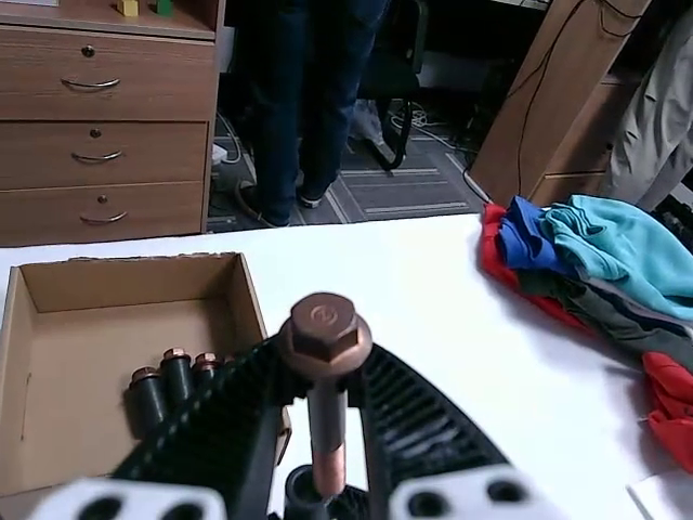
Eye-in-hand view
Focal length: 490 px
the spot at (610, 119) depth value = 1882 millimeters.
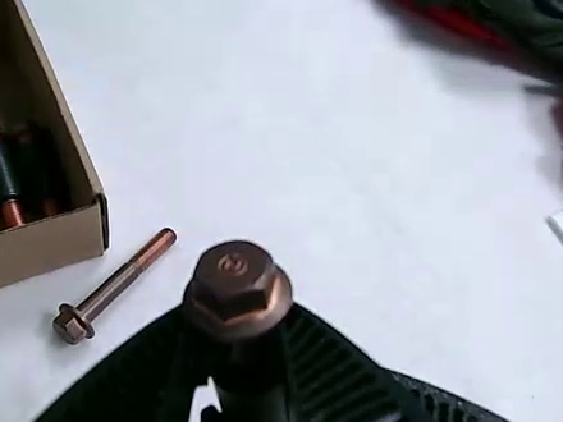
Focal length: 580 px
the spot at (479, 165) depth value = 390 millimeters.
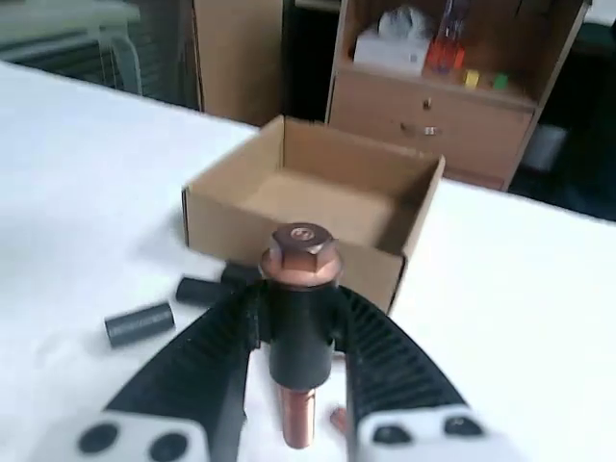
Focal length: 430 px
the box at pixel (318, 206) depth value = 388 millimeters.
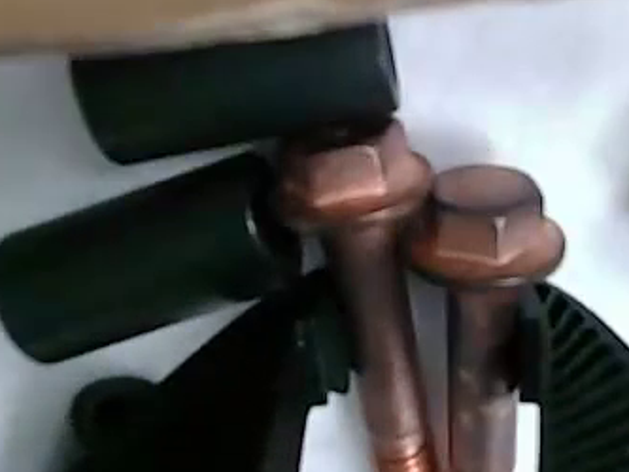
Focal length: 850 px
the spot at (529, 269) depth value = 104 millimeters.
